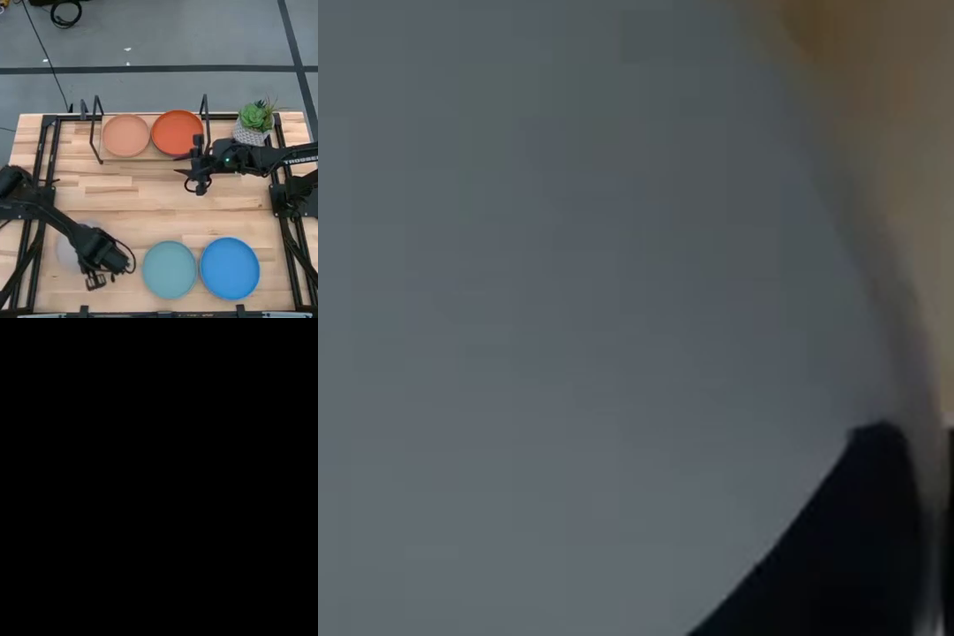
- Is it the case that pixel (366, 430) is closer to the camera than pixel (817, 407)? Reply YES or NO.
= NO.
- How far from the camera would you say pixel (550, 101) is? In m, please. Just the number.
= 0.125
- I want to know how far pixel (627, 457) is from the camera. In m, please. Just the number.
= 0.143
